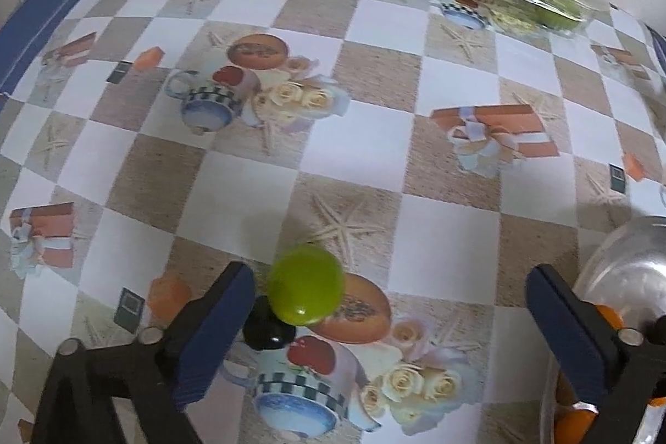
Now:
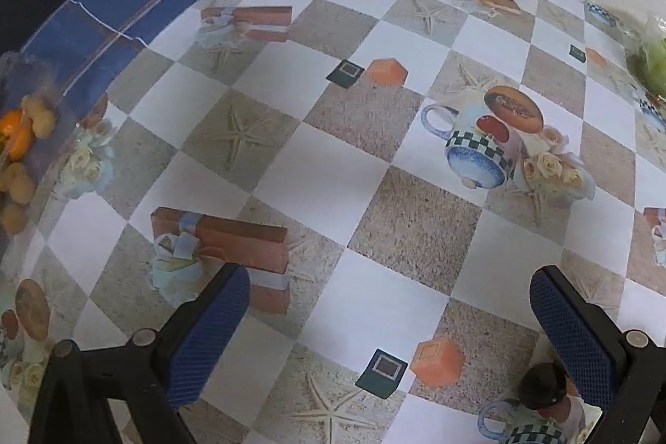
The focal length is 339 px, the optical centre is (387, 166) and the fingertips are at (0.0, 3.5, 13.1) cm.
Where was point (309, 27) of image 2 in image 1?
[103, 44]
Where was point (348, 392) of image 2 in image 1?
[110, 328]
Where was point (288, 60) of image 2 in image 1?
[86, 75]
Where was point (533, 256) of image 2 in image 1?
[259, 185]
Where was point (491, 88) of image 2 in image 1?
[236, 41]
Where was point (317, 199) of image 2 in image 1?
[90, 175]
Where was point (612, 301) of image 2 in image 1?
[382, 223]
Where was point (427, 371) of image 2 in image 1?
[160, 306]
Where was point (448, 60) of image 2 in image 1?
[201, 30]
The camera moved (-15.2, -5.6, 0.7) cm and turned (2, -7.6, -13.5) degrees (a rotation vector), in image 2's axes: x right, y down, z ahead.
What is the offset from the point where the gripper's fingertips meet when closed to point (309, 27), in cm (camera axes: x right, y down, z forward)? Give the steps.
Match in image 1: (103, 44)
Lens distortion: too large to triangulate
Depth ≈ 26.7 cm
Right of the camera ≈ -6.6 cm
Down from the camera ≈ -11.9 cm
From the fingertips = (right, down, depth) - fingertips = (-6.6, -11.9, 26.7) - (0.0, 3.5, 13.1) = (-6.6, -15.4, 13.6) cm
Between the fingers? no
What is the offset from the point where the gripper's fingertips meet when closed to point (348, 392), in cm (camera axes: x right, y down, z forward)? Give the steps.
Match in image 1: (110, 328)
Lens distortion: too large to triangulate
Depth ≈ 15.3 cm
Right of the camera ≈ -2.1 cm
Down from the camera ≈ 12.2 cm
From the fingertips = (right, down, depth) - fingertips = (-2.1, 12.2, 15.3) - (0.0, 3.5, 13.1) = (-2.1, 8.7, 2.2) cm
Between the fingers? no
